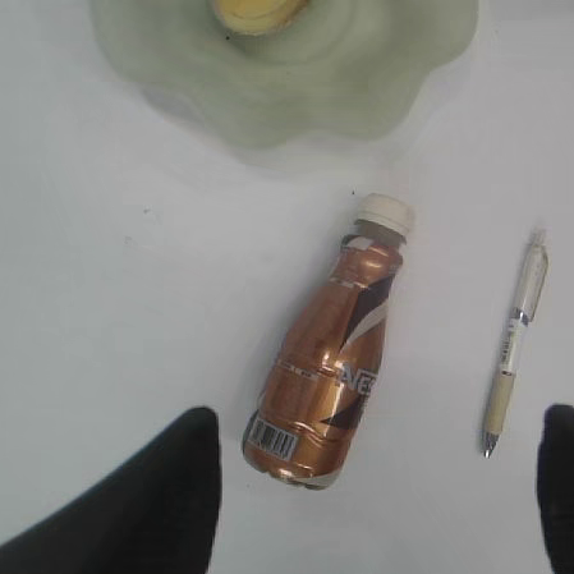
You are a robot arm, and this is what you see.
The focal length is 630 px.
The gripper's remaining advance to be level with the coffee bottle is 19.7 cm.
The gripper's remaining advance to be level with the plate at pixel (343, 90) is 30.1 cm.
The off-center distance of the coffee bottle from the gripper centerline is 2.5 cm left.
To line up with the plate, the gripper must shift left.
